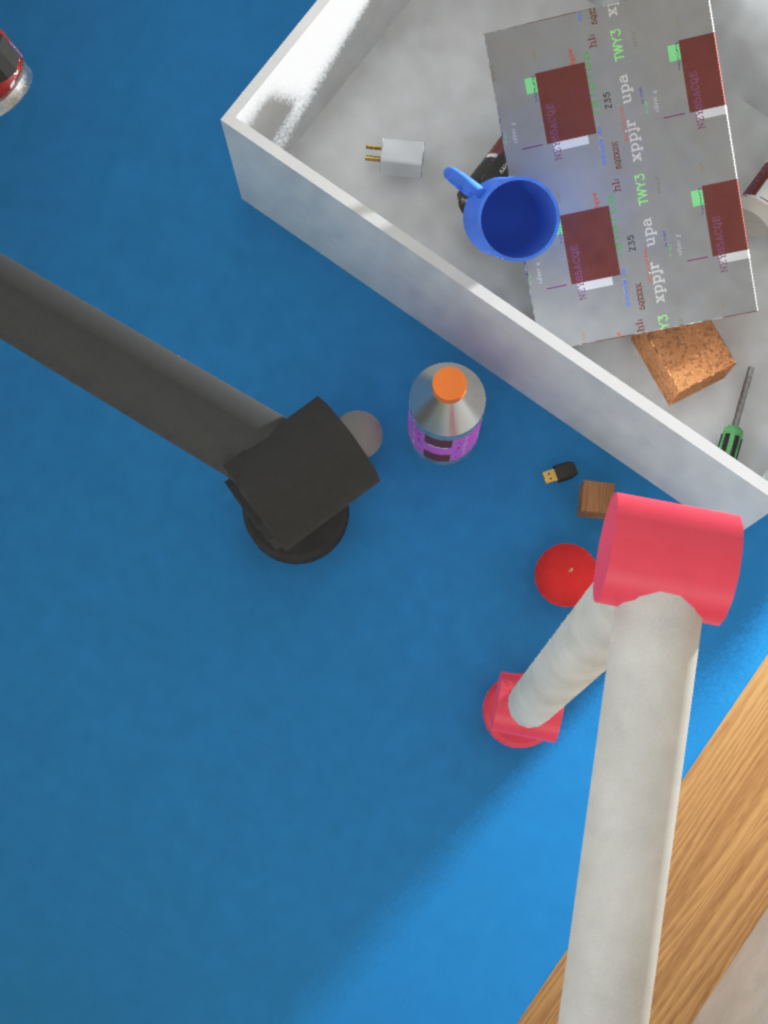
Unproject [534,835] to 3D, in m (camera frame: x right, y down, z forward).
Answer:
(0.141, 0.302, 1.249)

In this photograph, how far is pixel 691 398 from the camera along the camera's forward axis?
1.324 metres

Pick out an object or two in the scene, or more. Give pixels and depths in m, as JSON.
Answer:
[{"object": "cube", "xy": [594, 499], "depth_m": 1.278}, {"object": "bottle", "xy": [445, 413], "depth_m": 1.184}]

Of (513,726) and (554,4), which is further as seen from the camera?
(554,4)

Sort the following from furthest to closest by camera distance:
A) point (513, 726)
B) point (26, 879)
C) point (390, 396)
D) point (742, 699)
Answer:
point (742, 699) → point (390, 396) → point (26, 879) → point (513, 726)

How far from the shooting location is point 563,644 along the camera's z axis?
2.684 ft

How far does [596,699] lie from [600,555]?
66.9 cm

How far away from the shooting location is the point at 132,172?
4.520 feet

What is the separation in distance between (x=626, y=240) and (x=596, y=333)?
0.288 ft

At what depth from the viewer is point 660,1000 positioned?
5.971ft

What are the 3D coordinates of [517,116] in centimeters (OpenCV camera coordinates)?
(12.2, -36.1, 121.8)

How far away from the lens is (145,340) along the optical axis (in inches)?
39.59

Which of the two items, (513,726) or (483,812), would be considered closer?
(513,726)

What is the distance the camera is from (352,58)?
1.367m

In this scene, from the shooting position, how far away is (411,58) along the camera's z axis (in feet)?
4.580

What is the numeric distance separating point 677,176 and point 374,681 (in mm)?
544

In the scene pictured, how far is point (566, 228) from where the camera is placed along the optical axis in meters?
1.227

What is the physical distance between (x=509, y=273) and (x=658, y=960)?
1011 mm
